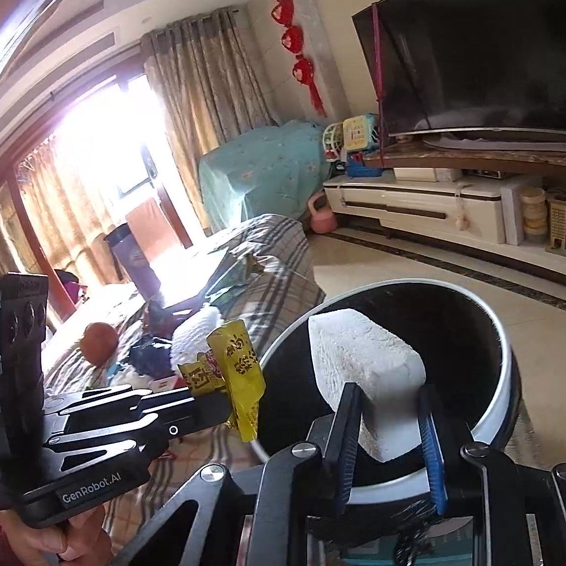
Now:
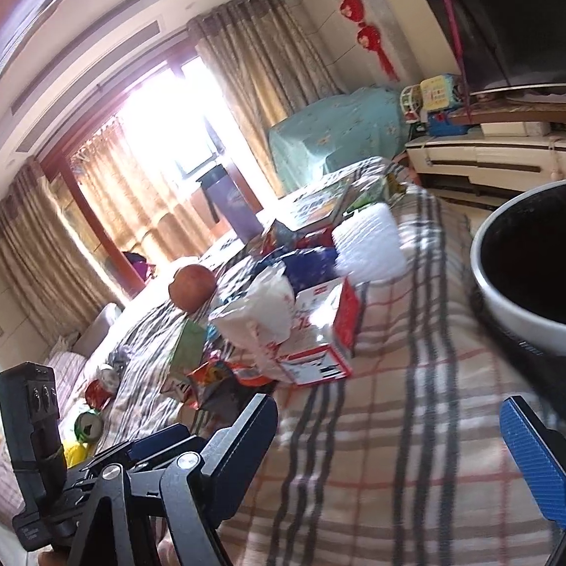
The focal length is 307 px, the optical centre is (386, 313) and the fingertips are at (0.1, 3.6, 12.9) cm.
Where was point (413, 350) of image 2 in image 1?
[212, 447]
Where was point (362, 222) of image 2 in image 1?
[190, 329]
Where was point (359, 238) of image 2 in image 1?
[184, 346]
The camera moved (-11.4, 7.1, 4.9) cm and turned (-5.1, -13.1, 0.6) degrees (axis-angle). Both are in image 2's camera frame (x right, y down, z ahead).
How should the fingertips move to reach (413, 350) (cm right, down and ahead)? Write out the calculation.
Same point in image 1: (212, 447)
Lens distortion: too large to triangulate
Depth ≈ 20.3 cm
Right of the camera = (x - centre x) · depth / focal length = (413 - 386) · 20.3 / 307 = 1.8 cm
Down from the camera = (y - centre y) · depth / focal length = (350 - 313) · 20.3 / 307 = 2.4 cm
From the fingertips = (right, down, depth) - fingertips = (1.8, 2.4, 20.3) - (0.1, 3.6, 12.9) = (1.7, -1.2, 7.4) cm
Is that point where the fingertips would close? no
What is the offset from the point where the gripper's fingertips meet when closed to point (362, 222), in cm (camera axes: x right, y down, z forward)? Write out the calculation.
Same point in image 1: (190, 329)
Lens distortion: too large to triangulate
Depth ≈ 25.5 cm
Right of the camera ≈ -2.0 cm
Down from the camera ≈ -7.8 cm
From the fingertips = (right, down, depth) - fingertips = (-2.0, -7.8, 25.5) - (0.1, 3.6, 12.9) = (-2.1, -11.4, 12.6) cm
Is that point where the fingertips would close? no
